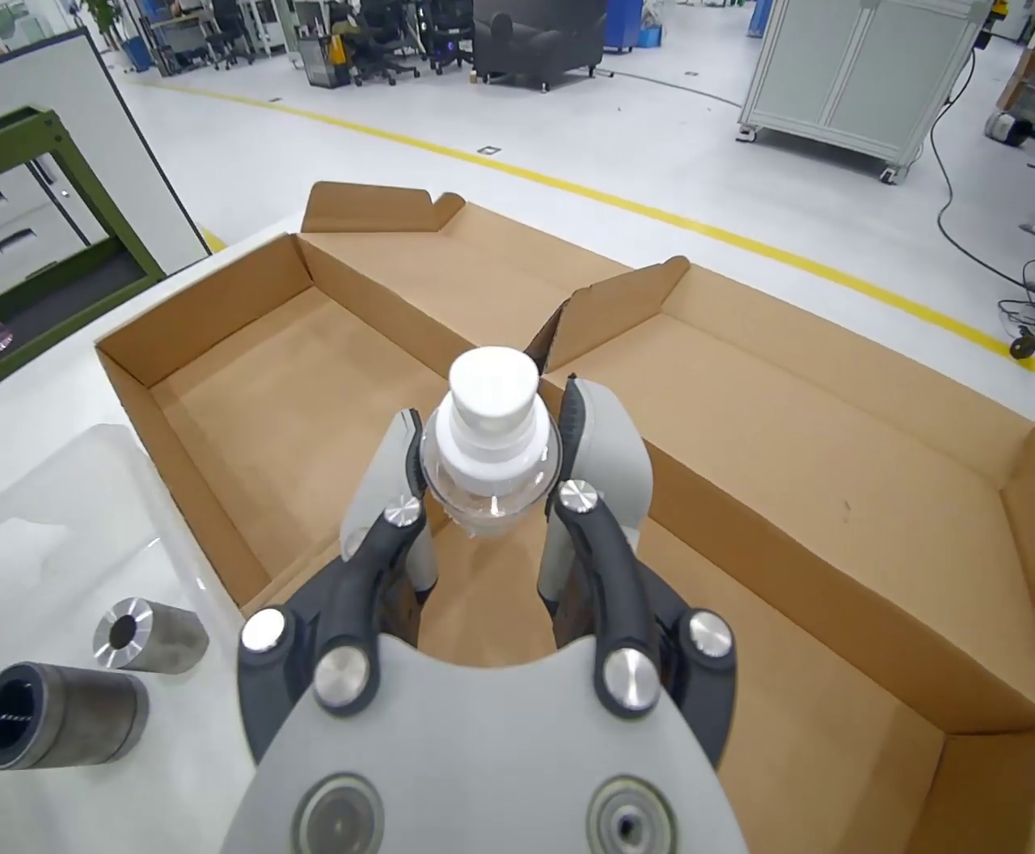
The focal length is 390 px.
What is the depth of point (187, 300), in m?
0.37
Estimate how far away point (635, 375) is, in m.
0.28
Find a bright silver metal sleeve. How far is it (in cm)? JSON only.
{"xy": [150, 636], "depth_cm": 20.6}
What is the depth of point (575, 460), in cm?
10.3
